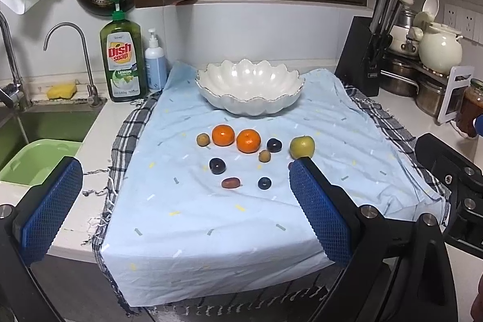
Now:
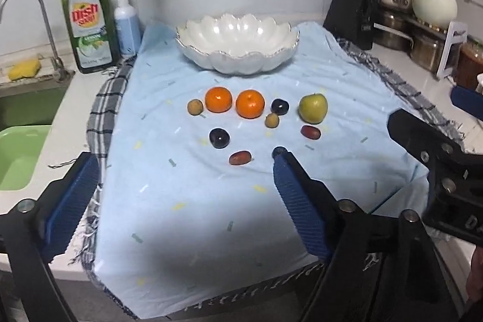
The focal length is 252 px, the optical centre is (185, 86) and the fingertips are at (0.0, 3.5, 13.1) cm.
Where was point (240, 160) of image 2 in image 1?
[230, 185]
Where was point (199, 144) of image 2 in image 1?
[200, 169]
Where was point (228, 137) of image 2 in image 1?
[224, 166]
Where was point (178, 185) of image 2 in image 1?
[177, 198]
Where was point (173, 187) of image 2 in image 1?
[173, 199]
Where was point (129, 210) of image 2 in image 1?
[135, 211]
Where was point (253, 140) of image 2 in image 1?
[245, 170]
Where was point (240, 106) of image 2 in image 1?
[239, 142]
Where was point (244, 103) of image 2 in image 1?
[242, 140]
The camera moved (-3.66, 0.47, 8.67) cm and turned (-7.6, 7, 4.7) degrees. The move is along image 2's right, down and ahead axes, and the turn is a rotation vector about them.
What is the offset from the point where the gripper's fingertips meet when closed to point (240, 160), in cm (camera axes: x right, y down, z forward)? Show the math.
Same point in image 1: (230, 185)
Lens distortion: small
Without the rotation = (230, 185) rotated by (7.6, -7, -4.7) degrees = (204, 144)
Parallax in x = 204 - 240 = -36 px
Pixels from centre = 204 - 185 = 19 px
Depth = (focal length * move right - pixels from centre * move ahead) / parallax = (252 * (-3.66) - 19 * 8.67) / (-36) = (-922.32 - 164.73) / (-36) = -1087.05 / (-36) = 30.2 cm
Right of the camera ≈ 6.9 cm
Down from the camera ≈ 9.4 cm
Offset = (right, down, depth) - fingertips = (6.9, 9.4, 30.2) - (0.0, 3.5, 13.1) = (6.9, 5.9, 17.1) cm
Between the fingers? no
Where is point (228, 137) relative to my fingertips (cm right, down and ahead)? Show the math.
Same point in image 1: (224, 166)
Lens distortion: small
Without the rotation = (224, 166) rotated by (7.6, -7, -4.7) degrees = (197, 128)
Parallax in x = 197 - 228 = -31 px
Pixels from centre = 197 - 185 = 12 px
Depth = (focal length * move right - pixels from centre * move ahead) / parallax = (252 * (-3.66) - 12 * 8.67) / (-31) = (-922.32 - 104.04) / (-31) = -1026.36 / (-31) = 33.1 cm
Right of the camera ≈ 5.7 cm
Down from the camera ≈ 6.9 cm
Offset = (right, down, depth) - fingertips = (5.7, 6.9, 33.1) - (0.0, 3.5, 13.1) = (5.7, 3.4, 20.0) cm
Between the fingers? no
